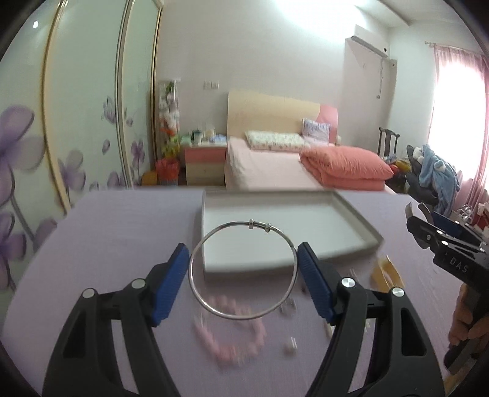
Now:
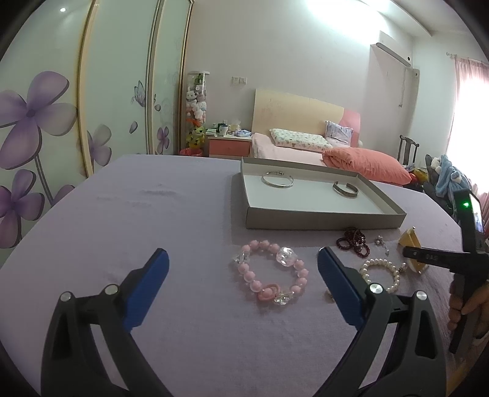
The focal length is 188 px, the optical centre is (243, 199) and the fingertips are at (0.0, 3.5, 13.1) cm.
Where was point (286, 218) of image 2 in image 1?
[242, 271]
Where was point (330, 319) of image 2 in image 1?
[288, 374]
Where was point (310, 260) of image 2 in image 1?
[269, 315]
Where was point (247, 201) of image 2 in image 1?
[203, 264]
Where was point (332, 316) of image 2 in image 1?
[289, 371]
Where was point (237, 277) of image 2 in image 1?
[197, 338]
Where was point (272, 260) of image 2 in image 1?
[230, 318]
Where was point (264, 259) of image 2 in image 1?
[222, 317]
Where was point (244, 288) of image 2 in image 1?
[204, 349]
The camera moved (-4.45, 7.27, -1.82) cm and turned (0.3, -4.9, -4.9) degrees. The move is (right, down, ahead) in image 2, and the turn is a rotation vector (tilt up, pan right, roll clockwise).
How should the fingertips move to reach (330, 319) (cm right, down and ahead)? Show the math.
Same point in image 1: (288, 374)
Lens distortion: too large to triangulate
Depth ≈ 14.4 cm
Right of the camera ≈ 8.7 cm
Down from the camera ≈ 11.9 cm
Offset = (right, down, depth) - fingertips = (8.7, 11.9, 14.4) - (0.0, 3.5, 13.1) = (8.7, 8.4, 1.3) cm
Between the fingers? no
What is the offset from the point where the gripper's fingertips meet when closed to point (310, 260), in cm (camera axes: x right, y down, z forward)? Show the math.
Same point in image 1: (269, 315)
Lens distortion: too large to triangulate
Depth ≈ 21.6 cm
Right of the camera ≈ 8.3 cm
Down from the camera ≈ 7.7 cm
Offset = (right, down, depth) - fingertips = (8.3, 7.7, 21.6) - (0.0, 3.5, 13.1) = (8.3, 4.2, 8.5) cm
Between the fingers? no
